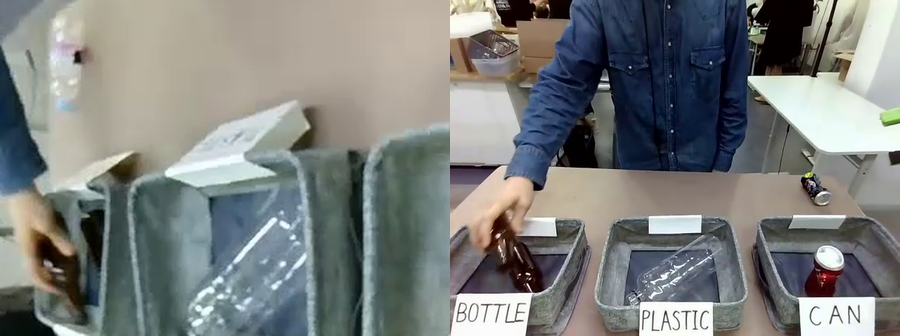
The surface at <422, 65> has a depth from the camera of 48.2 cm.
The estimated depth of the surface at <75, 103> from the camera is 100.9 cm.
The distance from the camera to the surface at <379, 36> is 51.9 cm.
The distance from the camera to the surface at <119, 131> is 89.3 cm.
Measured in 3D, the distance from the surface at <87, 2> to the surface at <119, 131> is 28.1 cm.
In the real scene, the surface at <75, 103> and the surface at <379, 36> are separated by 64.3 cm, point to point.
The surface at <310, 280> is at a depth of 44.9 cm.
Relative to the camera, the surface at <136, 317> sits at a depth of 73.3 cm.
